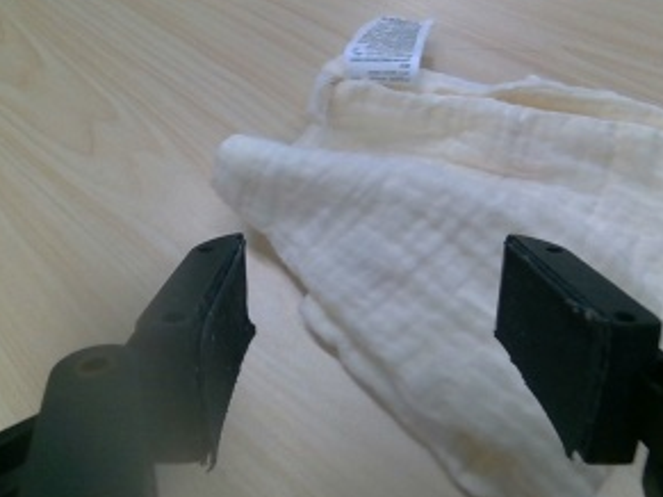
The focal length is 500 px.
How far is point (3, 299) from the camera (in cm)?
20.1
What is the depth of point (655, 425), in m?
0.066
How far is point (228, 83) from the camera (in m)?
0.253
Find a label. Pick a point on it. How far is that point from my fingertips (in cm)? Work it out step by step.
Where the fingertips would meet: pixel (368, 267), depth ≈ 11.2 cm
Label: pixel (386, 49), depth ≈ 23.6 cm
Forward = object depth − fingertip depth = 23.6 − 11.2 = 12.4 cm
Right of the fingertips ≈ 1.8 cm
Down from the fingertips ≈ -9.7 cm
Distance = √(forward² + right² + down²) = √(12.4² + 1.8² + (-9.7)²) = 15.8 cm
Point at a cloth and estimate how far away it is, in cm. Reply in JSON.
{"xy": [436, 165], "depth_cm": 20.5}
